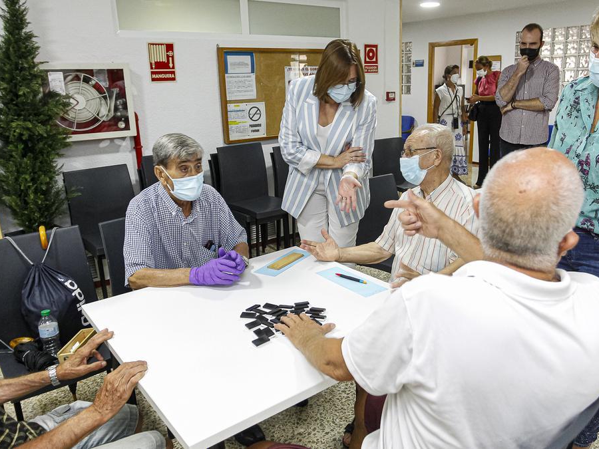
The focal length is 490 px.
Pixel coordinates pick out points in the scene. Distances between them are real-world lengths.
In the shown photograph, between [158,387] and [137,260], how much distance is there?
803 mm

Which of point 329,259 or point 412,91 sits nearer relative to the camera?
point 329,259

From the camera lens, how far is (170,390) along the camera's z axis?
128 centimetres

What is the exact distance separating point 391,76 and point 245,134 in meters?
1.88

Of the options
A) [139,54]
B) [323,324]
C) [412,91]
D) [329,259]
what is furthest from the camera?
[412,91]

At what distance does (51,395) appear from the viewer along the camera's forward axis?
2.57m

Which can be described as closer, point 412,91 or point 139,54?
point 139,54

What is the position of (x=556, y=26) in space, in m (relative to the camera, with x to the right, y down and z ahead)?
(3.84, -2.95, 7.08)

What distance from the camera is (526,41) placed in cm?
418

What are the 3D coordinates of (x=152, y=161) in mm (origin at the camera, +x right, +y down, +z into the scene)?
(-1113, -480, 3810)

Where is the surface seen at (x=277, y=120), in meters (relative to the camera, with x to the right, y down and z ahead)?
(-0.20, -0.98, 4.63)

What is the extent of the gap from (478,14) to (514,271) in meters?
8.36

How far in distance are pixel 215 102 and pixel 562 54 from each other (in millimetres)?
5625

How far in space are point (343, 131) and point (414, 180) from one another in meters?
0.70

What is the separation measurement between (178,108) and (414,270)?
2843 mm

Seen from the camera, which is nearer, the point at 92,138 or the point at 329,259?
the point at 329,259

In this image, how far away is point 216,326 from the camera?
5.23ft

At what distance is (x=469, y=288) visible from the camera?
0.88m

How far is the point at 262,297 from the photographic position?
70.8 inches

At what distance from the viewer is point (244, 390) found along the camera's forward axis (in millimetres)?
1261

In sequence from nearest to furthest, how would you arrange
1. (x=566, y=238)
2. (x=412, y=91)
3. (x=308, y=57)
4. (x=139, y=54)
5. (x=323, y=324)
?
(x=566, y=238), (x=323, y=324), (x=139, y=54), (x=308, y=57), (x=412, y=91)

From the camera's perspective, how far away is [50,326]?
2000 mm

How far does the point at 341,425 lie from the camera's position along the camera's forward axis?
2.23 m
